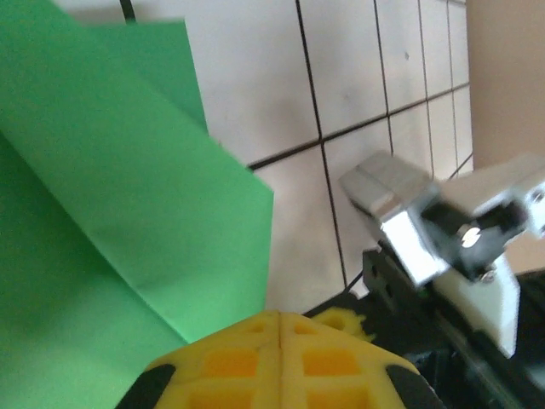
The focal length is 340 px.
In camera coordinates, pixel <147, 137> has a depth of 4 in.
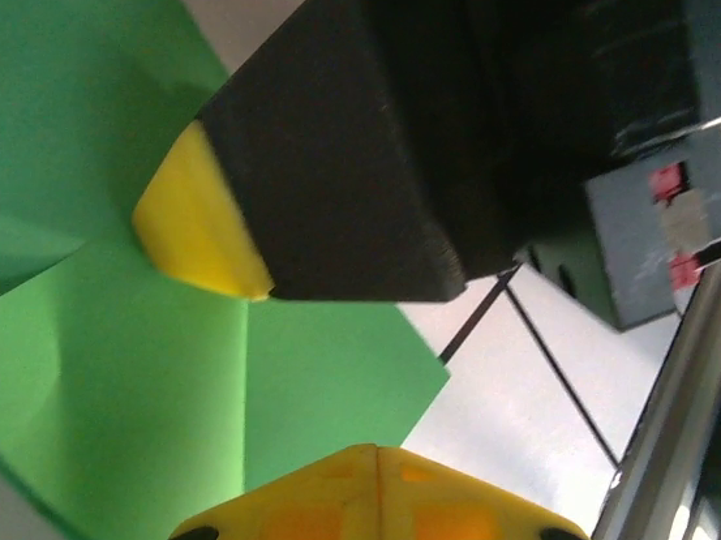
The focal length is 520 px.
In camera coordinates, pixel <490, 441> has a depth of 7 in.
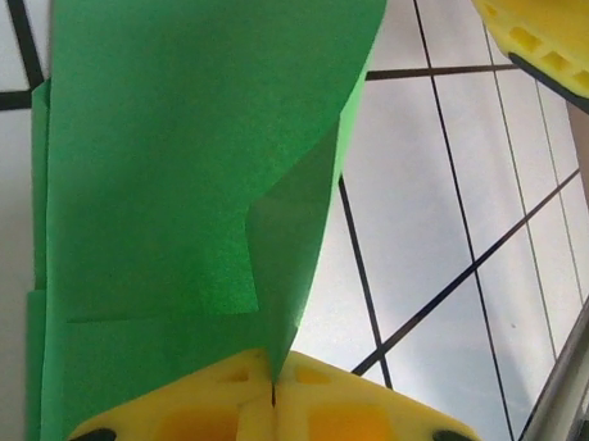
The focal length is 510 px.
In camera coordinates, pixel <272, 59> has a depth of 6 in.
